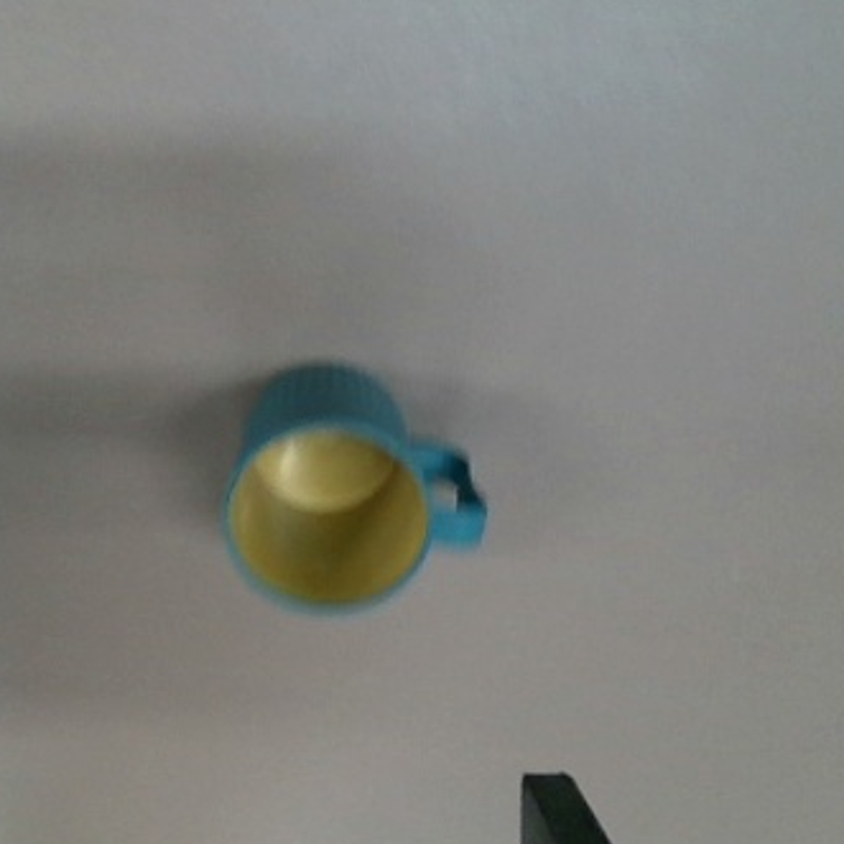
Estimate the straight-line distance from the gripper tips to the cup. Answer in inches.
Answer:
12.4 inches
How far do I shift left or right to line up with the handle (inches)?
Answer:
Right: 3.3 inches
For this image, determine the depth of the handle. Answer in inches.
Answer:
17.1 inches
